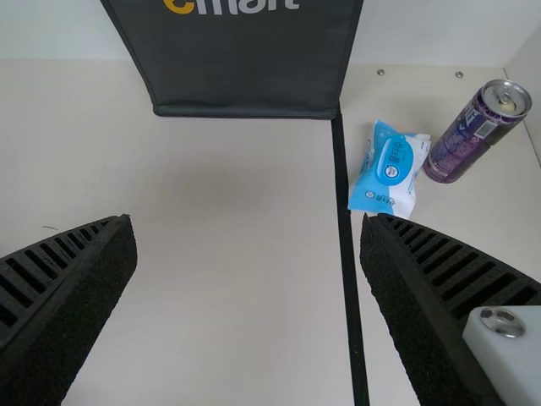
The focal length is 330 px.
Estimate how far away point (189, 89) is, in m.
0.491
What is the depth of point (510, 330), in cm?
6.1
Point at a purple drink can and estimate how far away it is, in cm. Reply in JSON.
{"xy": [500, 105], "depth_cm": 36.4}
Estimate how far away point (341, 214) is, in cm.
46.9
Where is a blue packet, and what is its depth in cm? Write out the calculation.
Position in the image: (395, 156)
Edges: (362, 164), (414, 179)
Span in pixels = sqrt((414 - 362)**2 + (179 - 164)**2) = 54 px
Real span ~ 7.2 cm
Depth = focal length * real span / span in pixels = 330 * 7.2 / 54 = 44.0 cm
